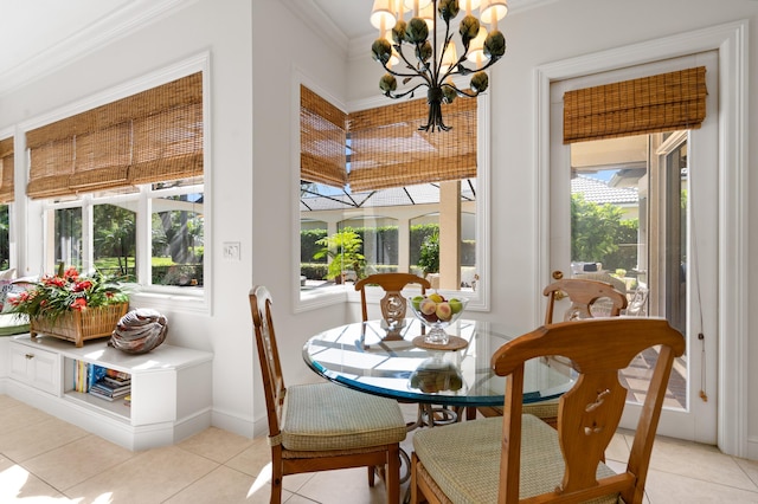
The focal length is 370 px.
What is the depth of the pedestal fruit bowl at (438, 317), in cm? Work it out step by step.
Edge pixels: (437, 292), (437, 349)
Actual size ≈ 25.7 cm
Size in the image = 349 − 292 = 57 px
Depth = focal length × actual size / size in the image = 370 × 25.7 / 57 = 166.8 cm
